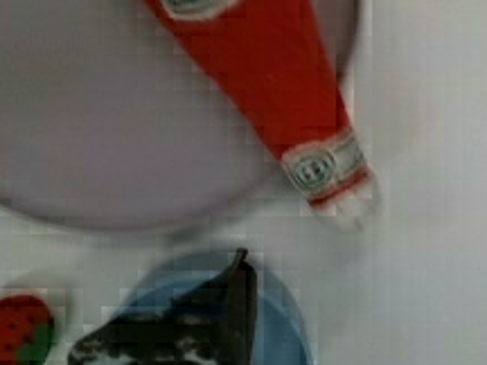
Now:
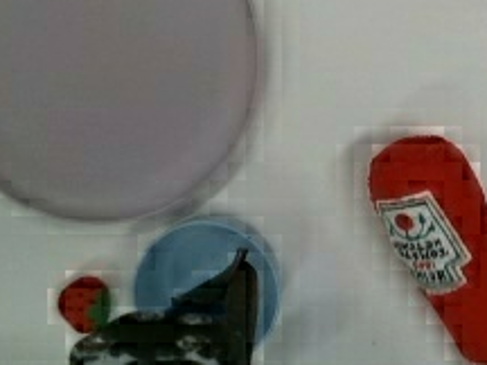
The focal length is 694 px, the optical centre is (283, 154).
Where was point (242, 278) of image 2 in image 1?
on the gripper
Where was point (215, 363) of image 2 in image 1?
on the gripper
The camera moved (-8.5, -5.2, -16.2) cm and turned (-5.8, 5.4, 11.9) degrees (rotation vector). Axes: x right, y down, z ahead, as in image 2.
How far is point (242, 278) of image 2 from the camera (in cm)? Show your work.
In image 1: it moves with the camera, so can't triangulate
Depth ≈ 14.4 cm
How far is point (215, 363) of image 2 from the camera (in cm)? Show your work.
In image 1: it moves with the camera, so can't triangulate
Depth ≈ 11.0 cm
